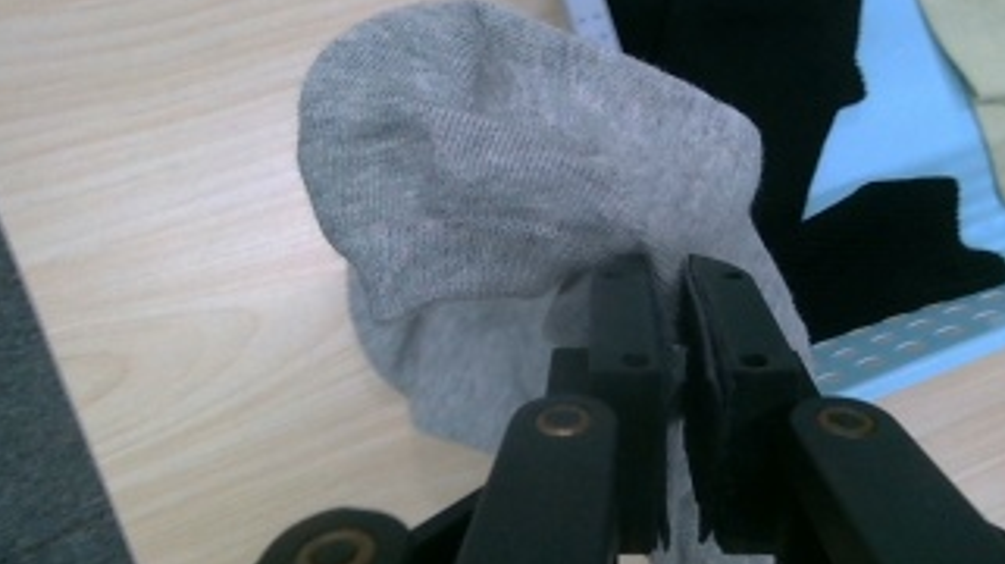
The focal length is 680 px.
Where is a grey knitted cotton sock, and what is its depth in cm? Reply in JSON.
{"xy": [515, 158], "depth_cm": 10.1}
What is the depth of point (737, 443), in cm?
7.9
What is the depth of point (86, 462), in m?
0.870
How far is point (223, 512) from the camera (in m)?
0.256
